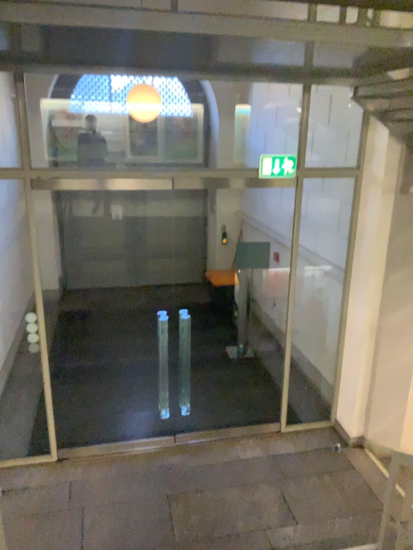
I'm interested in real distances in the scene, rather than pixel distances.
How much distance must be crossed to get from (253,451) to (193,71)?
3.84 m

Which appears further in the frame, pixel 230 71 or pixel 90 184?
pixel 90 184

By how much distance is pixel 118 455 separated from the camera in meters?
4.87

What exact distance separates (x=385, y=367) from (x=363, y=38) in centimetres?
342

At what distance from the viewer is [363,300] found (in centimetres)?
468

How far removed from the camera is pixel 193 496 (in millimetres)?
4375

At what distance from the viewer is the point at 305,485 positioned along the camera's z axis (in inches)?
178

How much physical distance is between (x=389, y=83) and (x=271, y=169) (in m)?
1.39

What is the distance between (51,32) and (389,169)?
3174 millimetres

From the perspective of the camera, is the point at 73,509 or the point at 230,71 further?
the point at 73,509

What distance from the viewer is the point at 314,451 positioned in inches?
196

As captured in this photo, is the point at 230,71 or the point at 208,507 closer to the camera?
the point at 230,71

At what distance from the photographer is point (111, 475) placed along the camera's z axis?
4617 mm

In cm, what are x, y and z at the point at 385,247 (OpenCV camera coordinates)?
(174, -21, 448)

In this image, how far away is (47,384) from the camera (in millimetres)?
4594

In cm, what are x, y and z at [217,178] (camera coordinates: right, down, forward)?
(11, -89, 454)

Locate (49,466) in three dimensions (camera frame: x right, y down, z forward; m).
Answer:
(-1.59, 2.01, 4.70)

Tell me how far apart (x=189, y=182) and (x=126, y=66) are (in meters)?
1.63

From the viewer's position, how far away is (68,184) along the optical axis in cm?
418

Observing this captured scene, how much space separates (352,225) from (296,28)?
2671 mm

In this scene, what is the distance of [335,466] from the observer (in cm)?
477
